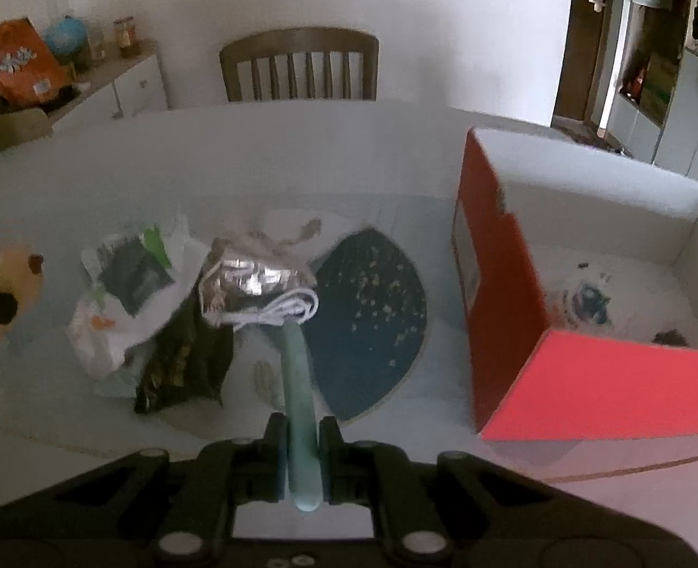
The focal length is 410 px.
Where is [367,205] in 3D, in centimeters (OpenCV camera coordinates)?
(1.9, -7.9, 41.4)

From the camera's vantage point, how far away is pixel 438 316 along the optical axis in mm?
311

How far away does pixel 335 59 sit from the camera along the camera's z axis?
1.120 m

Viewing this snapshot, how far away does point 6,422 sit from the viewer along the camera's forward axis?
22.4 centimetres

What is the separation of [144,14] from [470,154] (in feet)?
4.117

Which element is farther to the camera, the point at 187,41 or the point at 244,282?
the point at 187,41

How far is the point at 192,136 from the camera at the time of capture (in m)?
0.553

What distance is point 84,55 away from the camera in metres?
0.998

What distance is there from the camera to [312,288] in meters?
0.328

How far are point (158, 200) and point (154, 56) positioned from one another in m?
0.982

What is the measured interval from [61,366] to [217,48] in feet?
3.892

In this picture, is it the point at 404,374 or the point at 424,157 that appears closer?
the point at 404,374

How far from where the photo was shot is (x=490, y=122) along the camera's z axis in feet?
1.955

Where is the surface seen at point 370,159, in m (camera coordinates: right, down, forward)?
(0.027, -0.151, 0.485)

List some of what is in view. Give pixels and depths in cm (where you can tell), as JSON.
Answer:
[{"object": "cable", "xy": [286, 306]}, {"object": "foil bag", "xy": [252, 275], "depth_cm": 28.1}, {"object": "fan handle", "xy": [298, 391], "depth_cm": 14.4}, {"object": "red box", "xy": [495, 291], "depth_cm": 23.9}]

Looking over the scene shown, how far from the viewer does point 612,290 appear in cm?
26.0

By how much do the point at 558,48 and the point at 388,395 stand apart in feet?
4.337

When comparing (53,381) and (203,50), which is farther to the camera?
(203,50)
